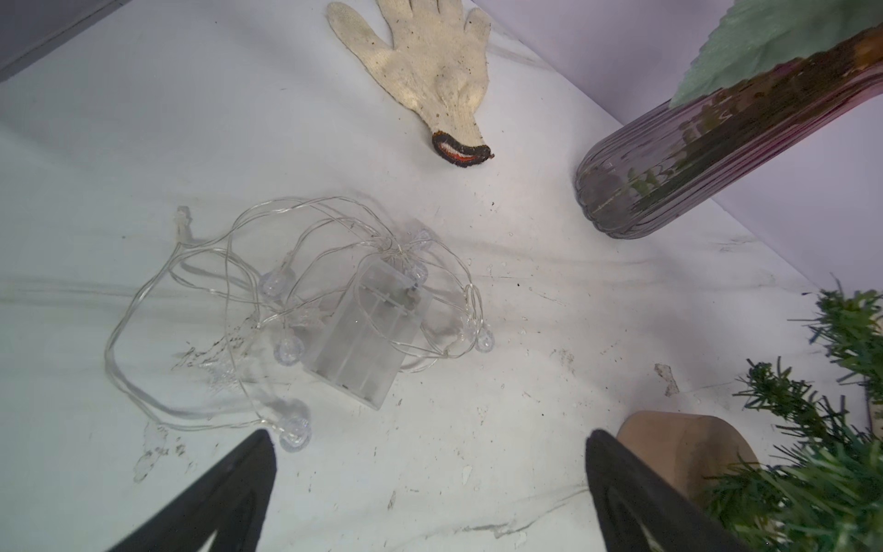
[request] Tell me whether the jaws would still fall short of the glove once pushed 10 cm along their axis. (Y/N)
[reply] Y.
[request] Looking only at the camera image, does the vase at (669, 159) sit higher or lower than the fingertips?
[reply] Higher.
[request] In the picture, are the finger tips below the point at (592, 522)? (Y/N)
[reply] N.
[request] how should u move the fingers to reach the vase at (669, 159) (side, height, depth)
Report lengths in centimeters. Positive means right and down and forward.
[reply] (19.3, -5.0, 20.2)
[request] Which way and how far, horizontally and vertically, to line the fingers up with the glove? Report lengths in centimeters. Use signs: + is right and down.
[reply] (-0.4, -11.3)
